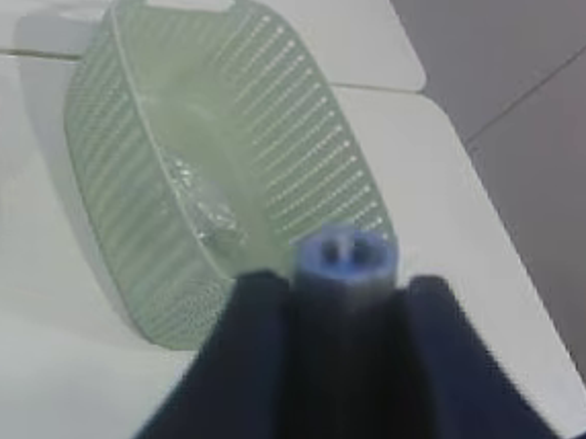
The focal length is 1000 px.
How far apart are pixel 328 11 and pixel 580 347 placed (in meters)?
0.771

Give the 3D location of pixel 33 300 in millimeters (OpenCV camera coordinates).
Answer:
(-136, 41, 547)

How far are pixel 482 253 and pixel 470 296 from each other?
0.056 meters

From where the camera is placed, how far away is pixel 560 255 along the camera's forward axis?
4.834 ft

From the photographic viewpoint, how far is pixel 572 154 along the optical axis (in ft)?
4.758

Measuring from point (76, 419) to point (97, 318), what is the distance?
59 millimetres

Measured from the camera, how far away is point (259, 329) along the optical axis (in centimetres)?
10.5

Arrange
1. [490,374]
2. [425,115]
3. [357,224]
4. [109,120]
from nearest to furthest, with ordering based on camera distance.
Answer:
[490,374] < [109,120] < [357,224] < [425,115]

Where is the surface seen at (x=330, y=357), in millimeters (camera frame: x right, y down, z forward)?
(4, 15, 111)

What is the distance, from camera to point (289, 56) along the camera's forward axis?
67.3 centimetres

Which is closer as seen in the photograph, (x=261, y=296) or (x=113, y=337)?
(x=261, y=296)

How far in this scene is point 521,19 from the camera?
1.496 m

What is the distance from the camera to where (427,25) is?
1.625m

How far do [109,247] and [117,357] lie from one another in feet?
0.201

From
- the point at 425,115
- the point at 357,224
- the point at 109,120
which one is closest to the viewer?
the point at 109,120

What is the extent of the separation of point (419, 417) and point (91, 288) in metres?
0.493

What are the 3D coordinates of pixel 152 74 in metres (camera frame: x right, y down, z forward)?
(-0.092, -0.094, 0.656)

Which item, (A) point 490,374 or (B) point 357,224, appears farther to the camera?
(B) point 357,224

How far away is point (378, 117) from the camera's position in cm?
84.4

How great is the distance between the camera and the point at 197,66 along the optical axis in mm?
680

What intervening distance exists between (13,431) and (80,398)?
4.1 centimetres

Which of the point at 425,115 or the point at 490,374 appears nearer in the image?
the point at 490,374

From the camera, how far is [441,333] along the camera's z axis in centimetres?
10.4
